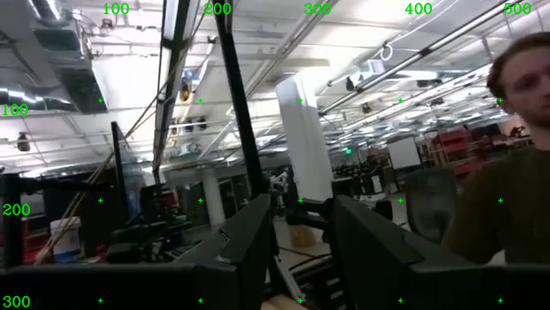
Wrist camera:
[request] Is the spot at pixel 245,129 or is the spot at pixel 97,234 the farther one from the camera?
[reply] The spot at pixel 97,234
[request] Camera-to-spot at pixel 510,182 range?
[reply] Roughly 23.2 inches
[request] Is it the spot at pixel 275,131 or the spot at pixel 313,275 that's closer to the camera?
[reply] The spot at pixel 313,275
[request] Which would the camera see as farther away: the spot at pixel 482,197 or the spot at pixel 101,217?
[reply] The spot at pixel 101,217
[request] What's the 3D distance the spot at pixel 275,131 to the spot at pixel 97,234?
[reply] Roughly 156.1 inches
